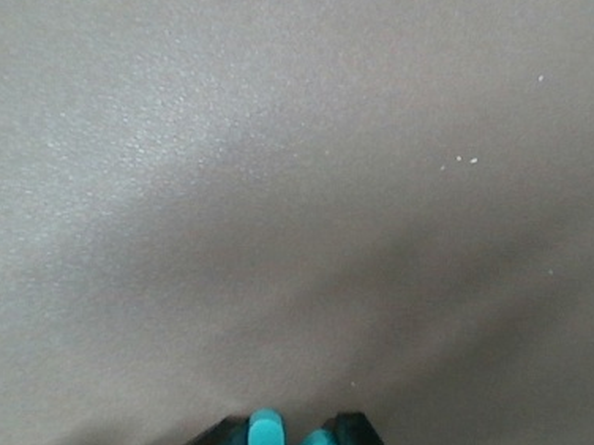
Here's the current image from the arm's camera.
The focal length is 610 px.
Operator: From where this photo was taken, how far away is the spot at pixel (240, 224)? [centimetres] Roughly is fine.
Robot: About 15 cm.
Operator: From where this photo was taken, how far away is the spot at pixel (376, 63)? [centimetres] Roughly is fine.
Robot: About 15 cm.
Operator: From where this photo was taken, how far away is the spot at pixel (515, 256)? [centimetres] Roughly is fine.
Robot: About 15 cm.
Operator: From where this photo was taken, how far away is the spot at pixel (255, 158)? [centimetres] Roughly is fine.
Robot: About 15 cm.
